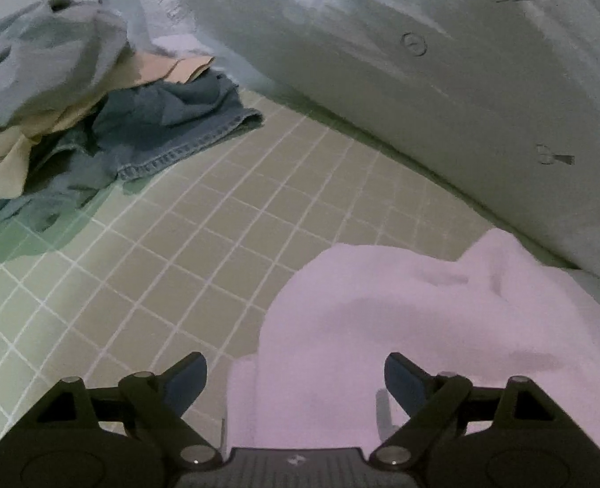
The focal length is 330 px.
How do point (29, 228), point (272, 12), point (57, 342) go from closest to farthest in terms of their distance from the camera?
point (57, 342), point (29, 228), point (272, 12)

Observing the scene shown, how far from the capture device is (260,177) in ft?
1.06

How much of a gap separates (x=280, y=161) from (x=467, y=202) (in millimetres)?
232

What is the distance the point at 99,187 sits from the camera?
26.6 centimetres

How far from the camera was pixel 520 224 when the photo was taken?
0.35m

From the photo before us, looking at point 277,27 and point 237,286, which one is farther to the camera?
point 277,27

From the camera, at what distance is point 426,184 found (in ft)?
1.24

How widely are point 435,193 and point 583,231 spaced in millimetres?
201

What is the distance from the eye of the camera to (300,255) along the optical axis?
0.27m

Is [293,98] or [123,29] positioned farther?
[293,98]

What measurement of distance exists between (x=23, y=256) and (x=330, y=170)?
1.040 feet

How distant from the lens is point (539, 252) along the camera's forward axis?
35.0 cm

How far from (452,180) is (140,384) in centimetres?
39.2

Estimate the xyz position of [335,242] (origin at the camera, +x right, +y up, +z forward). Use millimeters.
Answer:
(31, 2, 289)

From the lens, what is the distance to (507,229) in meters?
0.36

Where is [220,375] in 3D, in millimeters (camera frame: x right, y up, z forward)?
(-52, -84, 198)

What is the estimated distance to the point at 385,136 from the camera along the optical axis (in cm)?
39.2

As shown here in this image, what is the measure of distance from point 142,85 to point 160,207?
14.1cm

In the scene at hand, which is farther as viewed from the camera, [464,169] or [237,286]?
[464,169]

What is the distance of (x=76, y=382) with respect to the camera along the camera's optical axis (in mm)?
77

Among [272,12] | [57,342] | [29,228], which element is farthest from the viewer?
[272,12]

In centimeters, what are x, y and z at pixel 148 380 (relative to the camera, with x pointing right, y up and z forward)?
(-4.8, -4.1, 8.9)

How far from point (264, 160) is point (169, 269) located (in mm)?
162
